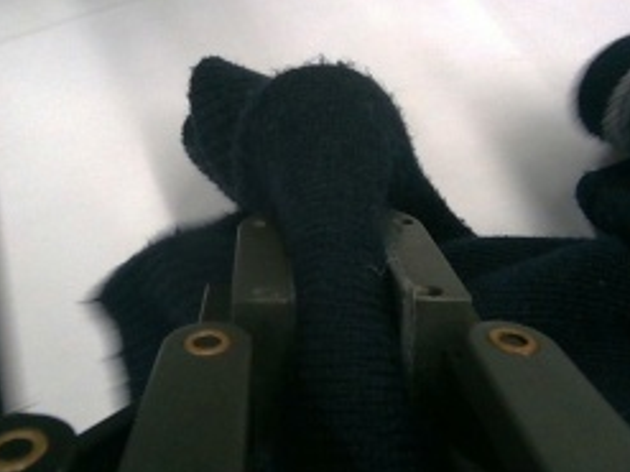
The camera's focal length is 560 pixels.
Prompt: camera distance: pixel (485, 452) less than pixel (113, 21)?
Response: Yes.

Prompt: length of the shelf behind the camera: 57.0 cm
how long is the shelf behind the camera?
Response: the shelf is 57.0 cm long.

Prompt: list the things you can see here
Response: dark knit fabric, grey gripper jaws with brass-coloured fittings, and a white surface.

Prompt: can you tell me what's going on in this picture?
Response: a gripper's two jaws are holding a bunched-up piece of dark navy knit fabric over a white surface.

Prompt: What's the camera depth reading for pixel (36, 42)? A rough figure will do.
Response: 21 cm.

Prompt: which one closer to camera, pixel (600, 149) or the dark knit at (327, 172)?
Response: The dark knit at (327, 172).

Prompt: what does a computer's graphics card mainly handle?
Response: rendering images for the display

